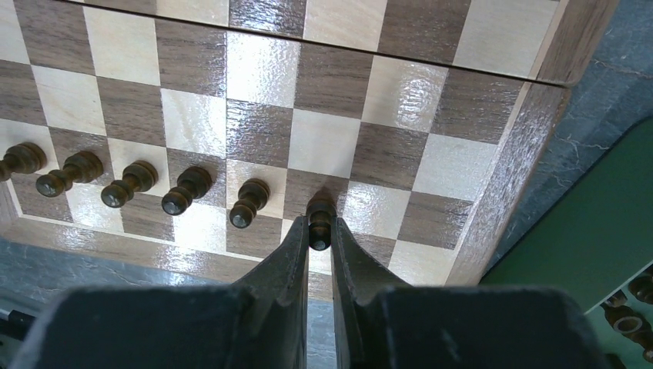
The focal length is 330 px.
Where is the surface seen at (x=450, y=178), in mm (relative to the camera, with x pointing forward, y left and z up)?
(156, -59, 3)

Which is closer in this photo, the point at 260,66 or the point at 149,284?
the point at 260,66

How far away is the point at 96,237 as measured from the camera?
196mm

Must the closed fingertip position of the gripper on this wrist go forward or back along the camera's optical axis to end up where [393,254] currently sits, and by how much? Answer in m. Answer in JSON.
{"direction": "forward", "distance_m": 0.030}

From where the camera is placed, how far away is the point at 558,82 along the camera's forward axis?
0.132 meters

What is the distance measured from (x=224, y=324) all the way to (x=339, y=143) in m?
0.126

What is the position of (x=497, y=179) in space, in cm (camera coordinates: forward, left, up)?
(15.3, -8.0, 0.3)

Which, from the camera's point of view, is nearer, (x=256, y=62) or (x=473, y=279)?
(x=256, y=62)

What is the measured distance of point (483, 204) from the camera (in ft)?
0.525

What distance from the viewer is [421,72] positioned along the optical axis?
0.444 ft

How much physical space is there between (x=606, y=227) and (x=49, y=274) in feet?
1.167

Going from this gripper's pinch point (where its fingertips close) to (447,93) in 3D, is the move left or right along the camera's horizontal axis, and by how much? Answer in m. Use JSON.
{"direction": "right", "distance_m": 0.053}

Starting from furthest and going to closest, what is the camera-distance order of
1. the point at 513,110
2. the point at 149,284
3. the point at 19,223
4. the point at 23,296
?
the point at 23,296, the point at 149,284, the point at 19,223, the point at 513,110

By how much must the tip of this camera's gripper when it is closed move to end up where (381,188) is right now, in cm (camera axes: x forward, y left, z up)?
(1.2, -3.0, 1.6)

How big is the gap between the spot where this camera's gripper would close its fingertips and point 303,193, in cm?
2.4

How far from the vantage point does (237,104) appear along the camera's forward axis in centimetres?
14.9

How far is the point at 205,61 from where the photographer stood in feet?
0.465

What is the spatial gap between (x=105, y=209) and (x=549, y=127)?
227mm

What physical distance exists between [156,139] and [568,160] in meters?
0.210

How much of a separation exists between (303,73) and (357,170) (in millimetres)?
51

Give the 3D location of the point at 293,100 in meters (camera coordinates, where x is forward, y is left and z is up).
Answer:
(0.146, 0.014, 0.037)

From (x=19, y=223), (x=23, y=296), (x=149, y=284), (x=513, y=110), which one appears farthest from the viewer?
(x=23, y=296)

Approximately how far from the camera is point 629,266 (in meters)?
0.132

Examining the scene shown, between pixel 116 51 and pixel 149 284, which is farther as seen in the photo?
pixel 149 284

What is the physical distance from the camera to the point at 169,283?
24.2cm

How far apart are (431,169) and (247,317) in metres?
0.131

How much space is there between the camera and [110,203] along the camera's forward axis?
0.488 ft
